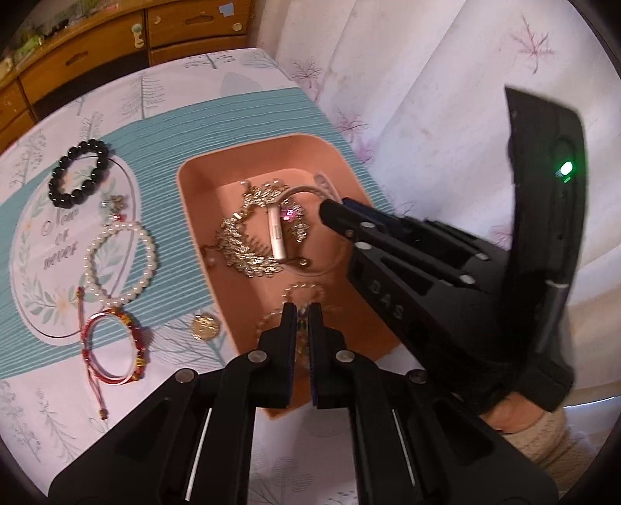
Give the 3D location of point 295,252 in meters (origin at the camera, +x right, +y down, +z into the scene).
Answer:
(-0.007, 0.006, 0.194)

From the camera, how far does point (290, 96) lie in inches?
10.98

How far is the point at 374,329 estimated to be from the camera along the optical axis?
0.18m

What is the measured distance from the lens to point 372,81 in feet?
1.16

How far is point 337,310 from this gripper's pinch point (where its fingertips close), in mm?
61

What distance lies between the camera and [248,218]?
0.638 ft

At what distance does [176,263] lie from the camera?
0.17 m

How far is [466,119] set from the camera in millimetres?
209

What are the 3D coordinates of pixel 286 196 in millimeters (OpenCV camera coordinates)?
(-16, -42, 204)

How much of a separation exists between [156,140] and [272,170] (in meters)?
0.14

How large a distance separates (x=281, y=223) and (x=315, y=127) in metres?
0.14

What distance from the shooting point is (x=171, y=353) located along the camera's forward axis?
5.62 inches

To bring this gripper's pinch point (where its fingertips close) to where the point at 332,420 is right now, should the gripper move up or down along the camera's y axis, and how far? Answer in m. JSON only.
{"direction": "down", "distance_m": 0.105}

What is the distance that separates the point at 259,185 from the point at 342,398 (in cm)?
18.6

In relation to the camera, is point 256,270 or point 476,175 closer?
point 256,270

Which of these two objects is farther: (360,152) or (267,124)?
(360,152)

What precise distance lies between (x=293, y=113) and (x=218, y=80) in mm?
127

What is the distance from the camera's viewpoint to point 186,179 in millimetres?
158

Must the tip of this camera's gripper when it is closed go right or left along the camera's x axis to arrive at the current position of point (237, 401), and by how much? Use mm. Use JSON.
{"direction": "left", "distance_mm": 19}

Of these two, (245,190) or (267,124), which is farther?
(267,124)

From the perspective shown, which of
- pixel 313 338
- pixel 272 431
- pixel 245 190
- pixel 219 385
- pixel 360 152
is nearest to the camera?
pixel 219 385

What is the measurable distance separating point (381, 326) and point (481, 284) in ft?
0.38

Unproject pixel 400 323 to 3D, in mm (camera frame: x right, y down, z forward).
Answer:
(35, 29, 80)

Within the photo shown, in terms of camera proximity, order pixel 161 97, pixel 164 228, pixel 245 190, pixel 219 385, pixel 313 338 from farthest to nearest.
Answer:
1. pixel 161 97
2. pixel 245 190
3. pixel 164 228
4. pixel 313 338
5. pixel 219 385

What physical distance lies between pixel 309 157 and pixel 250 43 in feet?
2.47

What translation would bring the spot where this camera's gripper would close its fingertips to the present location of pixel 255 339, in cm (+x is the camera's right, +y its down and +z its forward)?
(-3.5, 3.4, 3.1)

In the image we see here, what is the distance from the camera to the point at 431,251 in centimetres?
14.1
